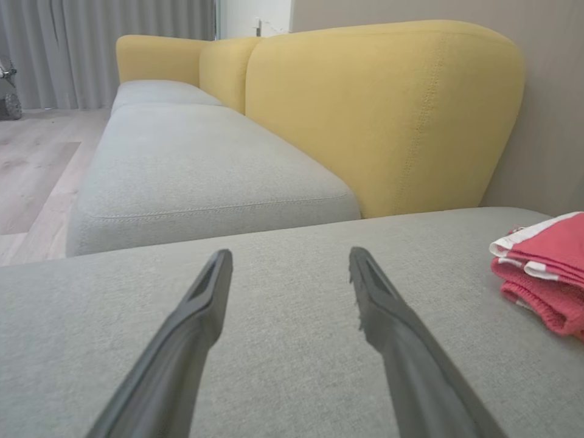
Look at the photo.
1. I'd like to know how much farther the spot at (129,66) is than the spot at (244,326) from where the camera is.
a: 688.1 cm
b: 468.5 cm
c: 318.9 cm
d: 217.1 cm
d: 217.1 cm
2. I'd like to know how much farther the spot at (419,186) is than the spot at (246,252) from where the camera is.
a: 30.2 cm
b: 8.5 cm
c: 4.5 cm
d: 16.0 cm
a: 30.2 cm
3. I'd like to know how much farther the spot at (44,22) is than the spot at (31,399) from where the camera is.
a: 499.7 cm
b: 247.2 cm
b: 247.2 cm
4. Distance, the spot at (31,399) to the spot at (419,186)?
a: 40.5 cm
b: 15.2 cm
c: 24.8 cm
d: 66.1 cm
d: 66.1 cm
